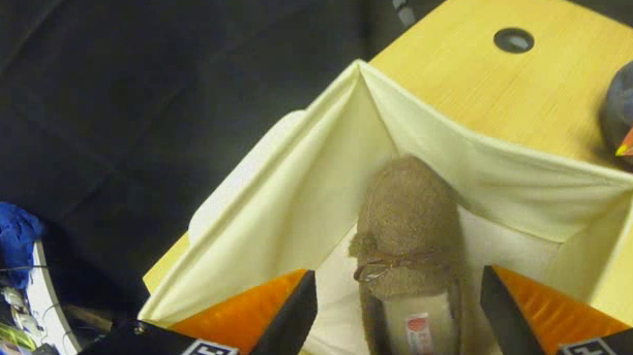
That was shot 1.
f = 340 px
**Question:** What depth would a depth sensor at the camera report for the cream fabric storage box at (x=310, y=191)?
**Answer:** 250 millimetres

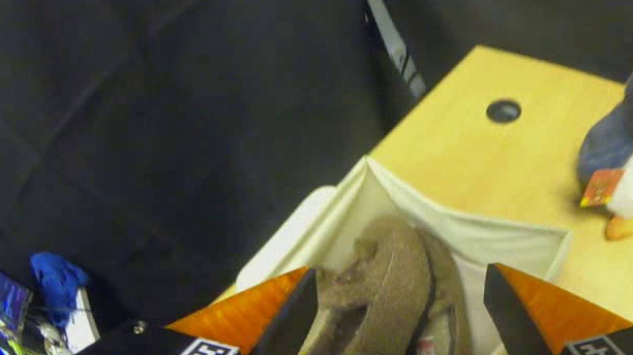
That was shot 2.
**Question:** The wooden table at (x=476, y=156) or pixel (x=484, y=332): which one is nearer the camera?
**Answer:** pixel (x=484, y=332)

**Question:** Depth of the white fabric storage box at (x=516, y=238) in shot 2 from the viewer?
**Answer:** 212 millimetres

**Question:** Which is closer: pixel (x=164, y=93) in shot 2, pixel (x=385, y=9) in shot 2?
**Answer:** pixel (x=164, y=93) in shot 2

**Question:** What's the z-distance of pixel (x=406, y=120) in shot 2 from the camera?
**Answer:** 558 millimetres

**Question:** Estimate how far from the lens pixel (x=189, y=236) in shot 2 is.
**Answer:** 850 millimetres

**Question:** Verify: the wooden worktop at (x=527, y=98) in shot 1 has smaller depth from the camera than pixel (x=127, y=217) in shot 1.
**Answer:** yes

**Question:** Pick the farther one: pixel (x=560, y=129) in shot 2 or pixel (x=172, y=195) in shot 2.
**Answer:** pixel (x=172, y=195) in shot 2

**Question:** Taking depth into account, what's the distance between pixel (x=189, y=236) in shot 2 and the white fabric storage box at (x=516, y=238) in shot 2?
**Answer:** 809 millimetres

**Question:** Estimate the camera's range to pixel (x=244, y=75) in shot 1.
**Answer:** 716 millimetres

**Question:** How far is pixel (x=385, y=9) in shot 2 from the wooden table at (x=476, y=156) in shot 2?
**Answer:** 680 millimetres

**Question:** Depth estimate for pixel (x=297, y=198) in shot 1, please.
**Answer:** 243 millimetres

